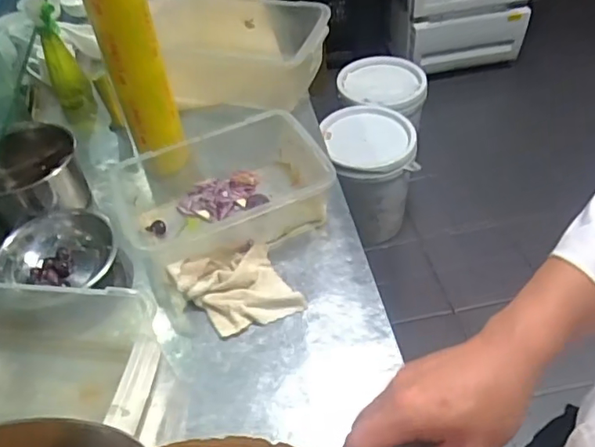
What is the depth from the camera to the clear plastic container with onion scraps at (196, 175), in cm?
87.7
